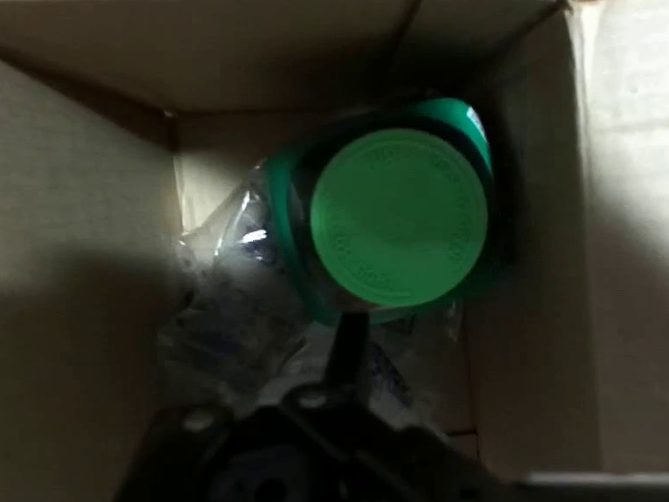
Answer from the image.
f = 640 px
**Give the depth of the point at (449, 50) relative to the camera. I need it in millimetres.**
Roughly 221 millimetres from the viewpoint.

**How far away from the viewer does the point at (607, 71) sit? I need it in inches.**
Maybe 6.4 inches.

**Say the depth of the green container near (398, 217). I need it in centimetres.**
Maybe 20.6 centimetres.

